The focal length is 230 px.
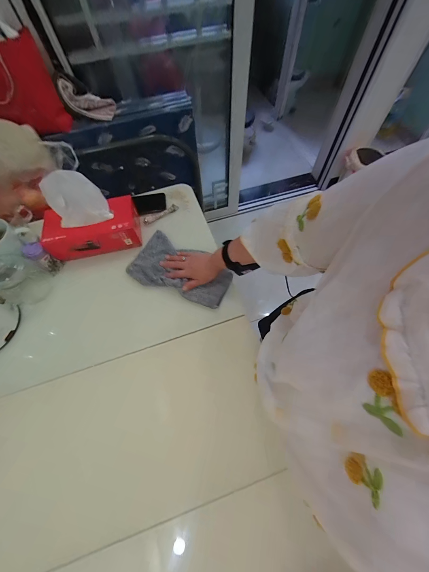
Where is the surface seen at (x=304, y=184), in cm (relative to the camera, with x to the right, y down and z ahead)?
(68.1, -76.7, 175.6)

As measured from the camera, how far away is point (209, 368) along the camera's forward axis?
509 mm

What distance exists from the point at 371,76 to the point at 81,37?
1.206 m

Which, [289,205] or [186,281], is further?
[289,205]

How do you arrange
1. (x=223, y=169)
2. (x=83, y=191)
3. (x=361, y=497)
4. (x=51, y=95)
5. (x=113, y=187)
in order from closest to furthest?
(x=361, y=497) < (x=83, y=191) < (x=51, y=95) < (x=113, y=187) < (x=223, y=169)

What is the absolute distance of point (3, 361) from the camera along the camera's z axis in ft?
1.750

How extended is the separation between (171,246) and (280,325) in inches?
14.58

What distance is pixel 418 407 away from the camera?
6.15 inches

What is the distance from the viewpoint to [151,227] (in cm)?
70.8

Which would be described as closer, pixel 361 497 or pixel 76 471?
pixel 361 497

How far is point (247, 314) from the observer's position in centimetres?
57.5

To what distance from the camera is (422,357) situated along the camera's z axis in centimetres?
15.6

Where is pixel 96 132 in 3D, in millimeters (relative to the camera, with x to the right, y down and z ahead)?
(-443, -580, 874)

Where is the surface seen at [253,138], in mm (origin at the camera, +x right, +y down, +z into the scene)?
(347, -1329, 2085)

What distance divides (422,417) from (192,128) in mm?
1149

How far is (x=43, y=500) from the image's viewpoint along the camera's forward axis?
1.790 ft

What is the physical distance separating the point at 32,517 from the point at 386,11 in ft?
5.799

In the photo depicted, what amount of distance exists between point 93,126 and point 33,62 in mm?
209

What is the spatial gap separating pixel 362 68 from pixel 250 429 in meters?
1.414

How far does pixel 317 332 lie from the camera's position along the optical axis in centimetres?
25.6

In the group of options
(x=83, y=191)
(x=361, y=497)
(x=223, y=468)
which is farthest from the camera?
(x=83, y=191)

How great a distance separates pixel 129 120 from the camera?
0.881m

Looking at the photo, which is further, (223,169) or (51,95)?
(223,169)
